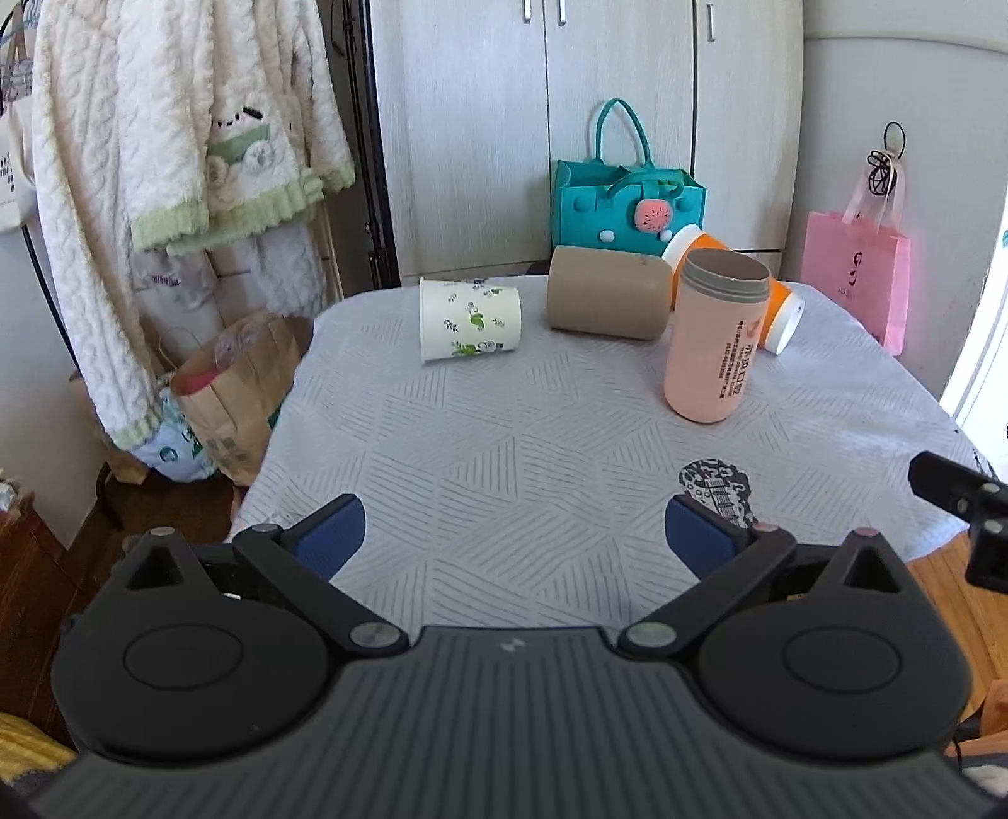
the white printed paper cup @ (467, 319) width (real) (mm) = 80
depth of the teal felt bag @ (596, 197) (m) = 0.792
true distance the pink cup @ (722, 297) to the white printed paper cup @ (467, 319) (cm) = 19.3
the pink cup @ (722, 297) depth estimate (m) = 0.257
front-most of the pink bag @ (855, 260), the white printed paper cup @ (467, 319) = white printed paper cup
